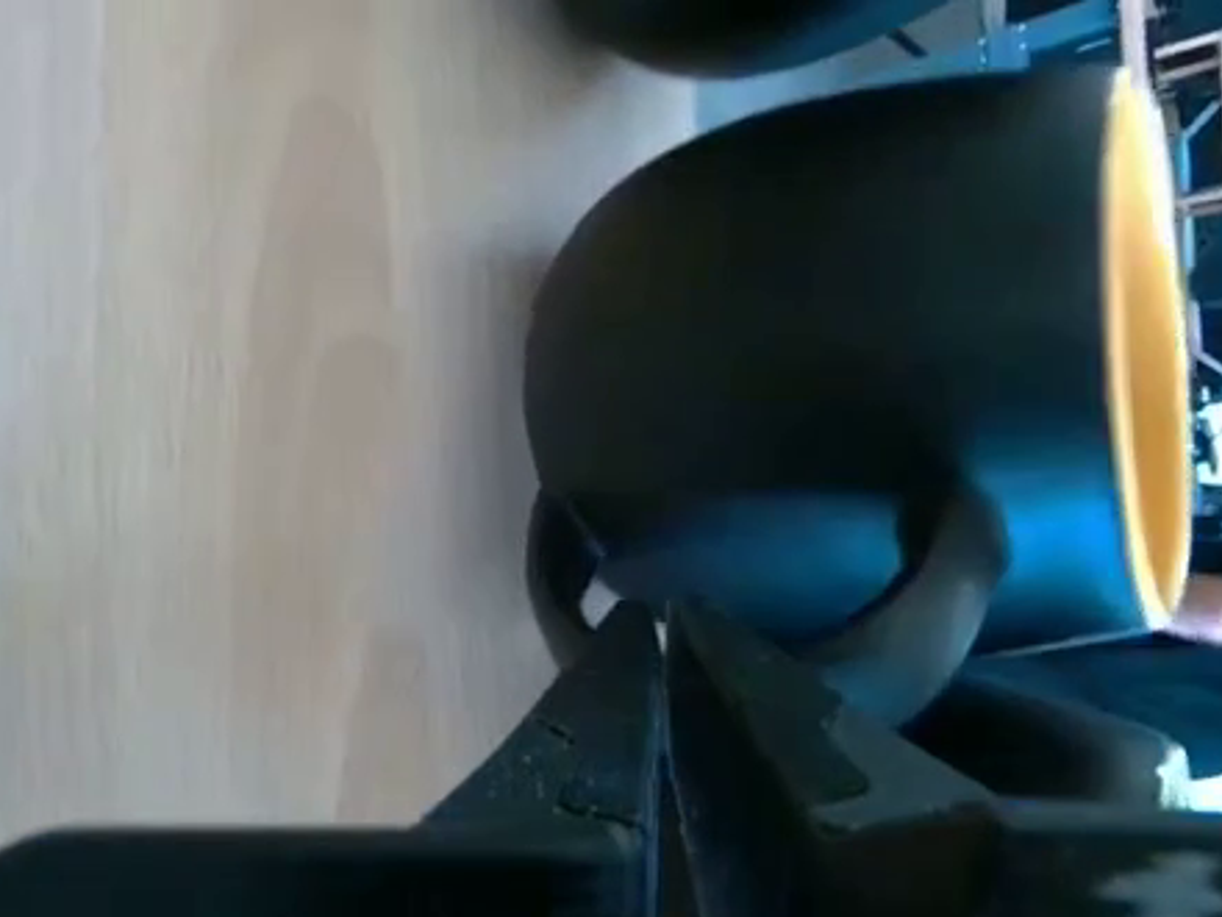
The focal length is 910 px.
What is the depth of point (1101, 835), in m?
0.04
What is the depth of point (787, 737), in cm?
7.1
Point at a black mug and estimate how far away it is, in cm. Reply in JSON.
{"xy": [859, 357], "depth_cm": 12.6}
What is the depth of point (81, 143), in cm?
12.6
